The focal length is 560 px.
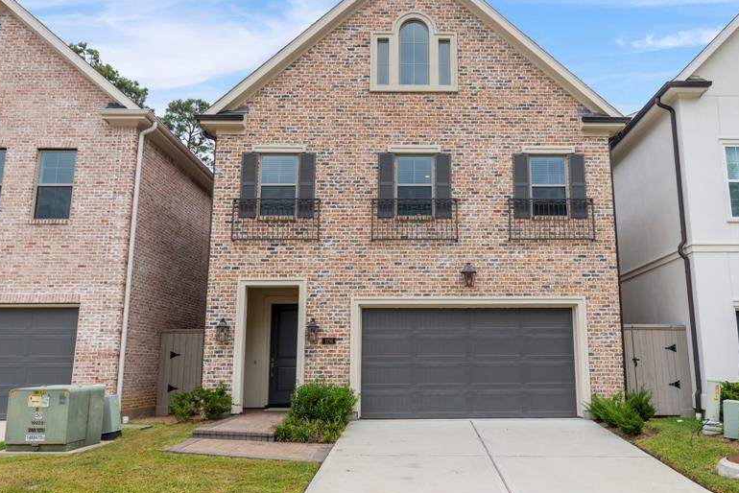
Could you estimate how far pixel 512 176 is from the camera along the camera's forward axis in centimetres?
1170

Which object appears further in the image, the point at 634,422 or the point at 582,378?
the point at 582,378

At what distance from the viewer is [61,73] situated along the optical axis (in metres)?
12.7

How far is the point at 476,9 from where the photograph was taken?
12.3m

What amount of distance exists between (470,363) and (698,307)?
4.69 m

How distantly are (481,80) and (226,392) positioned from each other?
27.5 feet

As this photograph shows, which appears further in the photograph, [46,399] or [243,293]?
[243,293]

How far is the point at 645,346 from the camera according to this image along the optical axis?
36.7ft

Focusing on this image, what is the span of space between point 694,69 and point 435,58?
221 inches

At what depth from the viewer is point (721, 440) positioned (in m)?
8.34

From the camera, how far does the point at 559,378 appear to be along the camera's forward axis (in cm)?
1115

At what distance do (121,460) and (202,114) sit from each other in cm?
722

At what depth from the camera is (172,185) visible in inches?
554

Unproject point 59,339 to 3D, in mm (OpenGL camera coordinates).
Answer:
(-6179, -1856, -11811)

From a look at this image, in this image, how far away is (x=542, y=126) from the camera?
39.0ft

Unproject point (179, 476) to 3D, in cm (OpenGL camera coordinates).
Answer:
(-228, -279, -701)

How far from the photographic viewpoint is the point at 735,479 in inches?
258

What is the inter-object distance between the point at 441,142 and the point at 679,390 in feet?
23.3

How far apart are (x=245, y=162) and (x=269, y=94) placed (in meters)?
1.62

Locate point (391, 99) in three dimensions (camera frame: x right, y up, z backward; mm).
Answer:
(488, 3195, -12216)

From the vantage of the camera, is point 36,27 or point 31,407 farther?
point 36,27
